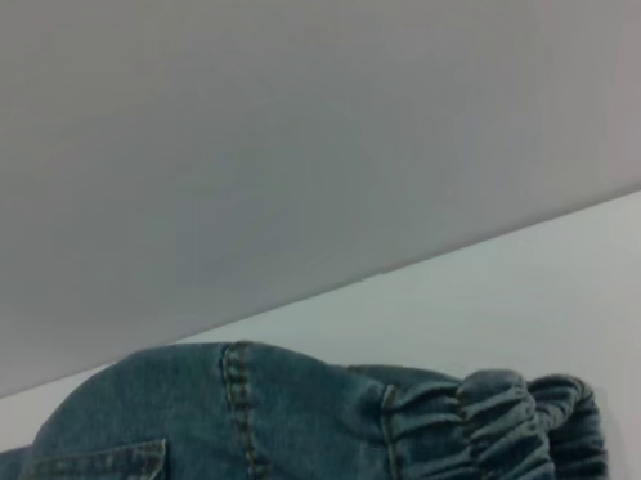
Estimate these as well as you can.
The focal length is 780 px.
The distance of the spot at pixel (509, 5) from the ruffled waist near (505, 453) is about 160 mm.
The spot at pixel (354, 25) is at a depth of 301 mm.
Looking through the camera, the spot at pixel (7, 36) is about 315 mm away.
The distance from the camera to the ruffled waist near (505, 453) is 239 mm.
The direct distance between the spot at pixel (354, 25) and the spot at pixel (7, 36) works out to 139 mm.
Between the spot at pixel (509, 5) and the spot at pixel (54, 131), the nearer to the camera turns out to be the spot at pixel (509, 5).
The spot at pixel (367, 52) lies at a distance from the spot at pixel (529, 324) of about 125 mm.
